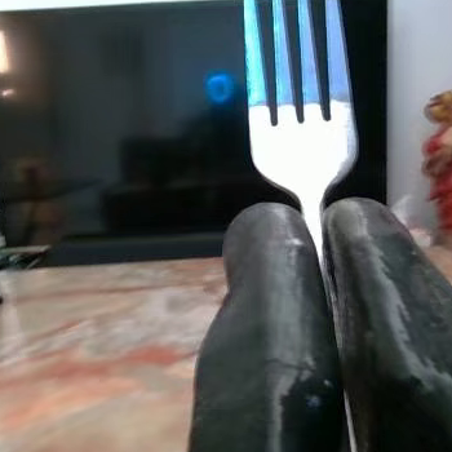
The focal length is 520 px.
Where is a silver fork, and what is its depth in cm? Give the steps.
Position in the image: (306, 156)
Opposite edges: (249, 121), (351, 110)
Size in the image = sqrt((351 - 249)^2 + (121 - 110)^2) = 103 px
Real size: about 2.3 cm
Distance = focal length * real size / size in the image = 520 * 2.3 / 103 = 11.6 cm
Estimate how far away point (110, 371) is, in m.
0.490
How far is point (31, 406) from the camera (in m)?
0.438
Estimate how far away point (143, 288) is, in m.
0.734
